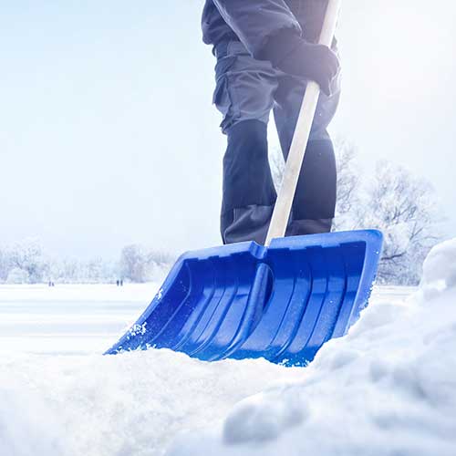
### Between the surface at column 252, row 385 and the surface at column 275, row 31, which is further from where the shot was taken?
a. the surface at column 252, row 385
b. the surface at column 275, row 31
b.

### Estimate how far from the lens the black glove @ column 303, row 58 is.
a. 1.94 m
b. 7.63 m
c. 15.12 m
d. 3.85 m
a.

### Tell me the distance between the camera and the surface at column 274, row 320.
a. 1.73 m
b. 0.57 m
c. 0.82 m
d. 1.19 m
a.

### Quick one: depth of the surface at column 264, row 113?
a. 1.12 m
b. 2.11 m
b.

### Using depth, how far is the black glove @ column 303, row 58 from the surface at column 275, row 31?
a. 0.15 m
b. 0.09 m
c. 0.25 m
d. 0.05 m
b.

